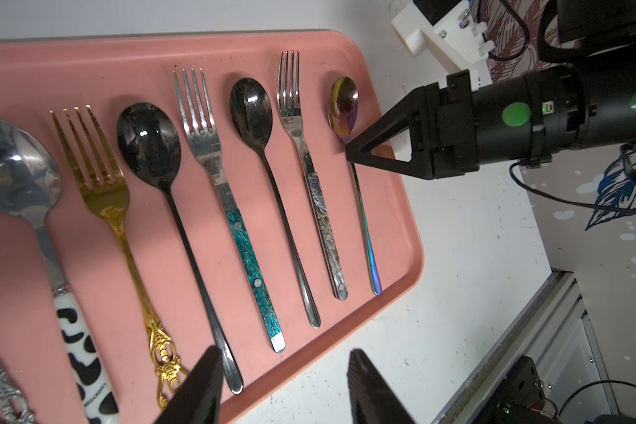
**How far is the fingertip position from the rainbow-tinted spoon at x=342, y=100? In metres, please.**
0.24 m

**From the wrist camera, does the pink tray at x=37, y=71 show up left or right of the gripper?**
left

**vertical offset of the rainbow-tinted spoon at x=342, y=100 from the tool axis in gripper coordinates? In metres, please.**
up: 0.06 m

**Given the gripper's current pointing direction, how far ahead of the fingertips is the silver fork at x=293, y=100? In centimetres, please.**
21 cm

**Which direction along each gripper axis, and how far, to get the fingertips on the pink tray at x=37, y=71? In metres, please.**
left: 0.17 m, up: 0.09 m and forward: 0.13 m

